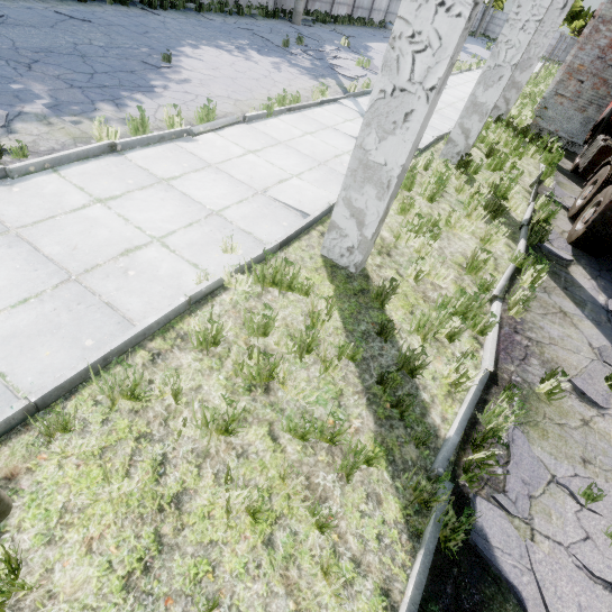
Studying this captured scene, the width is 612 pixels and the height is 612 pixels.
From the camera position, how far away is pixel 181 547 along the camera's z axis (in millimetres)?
2412

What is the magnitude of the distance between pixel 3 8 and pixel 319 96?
8074 mm

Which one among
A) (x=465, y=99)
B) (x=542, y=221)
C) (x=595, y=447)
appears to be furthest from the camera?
(x=465, y=99)

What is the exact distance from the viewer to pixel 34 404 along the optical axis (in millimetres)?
2690

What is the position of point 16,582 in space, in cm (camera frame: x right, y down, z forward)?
(-148, 141, 194)

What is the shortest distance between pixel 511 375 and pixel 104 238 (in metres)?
5.00

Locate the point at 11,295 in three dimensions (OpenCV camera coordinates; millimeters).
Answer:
(-2706, -99, 3406)

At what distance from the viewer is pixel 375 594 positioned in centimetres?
246

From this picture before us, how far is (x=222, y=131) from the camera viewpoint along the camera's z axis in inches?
275

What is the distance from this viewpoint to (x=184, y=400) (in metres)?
3.09

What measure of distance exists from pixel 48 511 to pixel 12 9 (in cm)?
1242

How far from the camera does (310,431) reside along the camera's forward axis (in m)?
2.93

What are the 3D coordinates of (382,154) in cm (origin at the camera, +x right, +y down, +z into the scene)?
(83, -164, 380)

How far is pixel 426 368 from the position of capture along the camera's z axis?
3.60m

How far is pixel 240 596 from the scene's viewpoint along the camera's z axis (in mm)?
2308

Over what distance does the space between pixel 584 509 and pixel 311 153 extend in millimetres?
6857

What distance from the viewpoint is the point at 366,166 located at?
3970 millimetres

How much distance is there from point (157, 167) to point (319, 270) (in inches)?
120

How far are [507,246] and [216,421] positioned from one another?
6.01 metres

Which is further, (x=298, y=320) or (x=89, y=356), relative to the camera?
(x=298, y=320)

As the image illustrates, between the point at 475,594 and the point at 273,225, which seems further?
the point at 273,225

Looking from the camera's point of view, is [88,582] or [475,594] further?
[475,594]

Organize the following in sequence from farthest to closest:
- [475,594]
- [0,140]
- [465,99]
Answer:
[465,99] > [0,140] > [475,594]
